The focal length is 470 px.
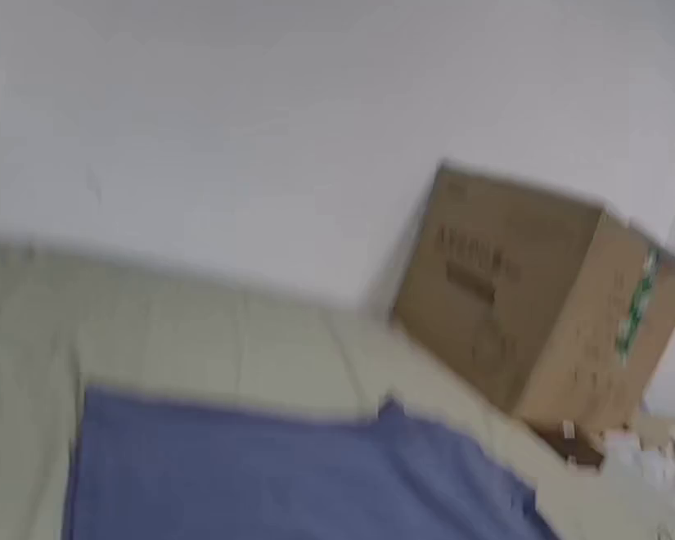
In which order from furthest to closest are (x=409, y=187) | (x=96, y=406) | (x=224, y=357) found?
(x=409, y=187)
(x=224, y=357)
(x=96, y=406)

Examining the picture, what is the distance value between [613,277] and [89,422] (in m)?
1.041

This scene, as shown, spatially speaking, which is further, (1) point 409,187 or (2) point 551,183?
(2) point 551,183

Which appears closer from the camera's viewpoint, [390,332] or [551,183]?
[390,332]

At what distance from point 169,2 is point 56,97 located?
0.359 meters

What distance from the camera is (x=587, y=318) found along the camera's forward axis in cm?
95.1

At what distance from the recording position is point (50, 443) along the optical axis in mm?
385

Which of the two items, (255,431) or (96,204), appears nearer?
(255,431)

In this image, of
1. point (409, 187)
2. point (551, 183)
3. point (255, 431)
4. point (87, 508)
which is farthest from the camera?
point (551, 183)

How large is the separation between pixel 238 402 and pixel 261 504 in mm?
208

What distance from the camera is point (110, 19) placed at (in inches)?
37.38

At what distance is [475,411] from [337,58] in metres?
0.945

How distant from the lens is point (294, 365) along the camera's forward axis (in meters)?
0.823

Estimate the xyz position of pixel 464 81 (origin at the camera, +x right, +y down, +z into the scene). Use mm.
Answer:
(405, -590, 1376)

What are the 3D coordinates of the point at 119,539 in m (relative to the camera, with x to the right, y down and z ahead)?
(-0.177, 0.221, 0.309)

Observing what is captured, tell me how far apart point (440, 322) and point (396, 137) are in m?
0.539

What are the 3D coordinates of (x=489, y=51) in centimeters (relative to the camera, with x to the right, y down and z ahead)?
(50.3, -70.7, 137.9)

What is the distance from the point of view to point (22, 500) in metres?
0.301

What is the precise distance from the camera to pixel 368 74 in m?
1.255

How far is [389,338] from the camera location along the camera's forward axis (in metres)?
1.240

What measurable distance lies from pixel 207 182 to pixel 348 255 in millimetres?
463

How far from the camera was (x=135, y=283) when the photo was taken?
0.965m

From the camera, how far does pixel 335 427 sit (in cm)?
63.8
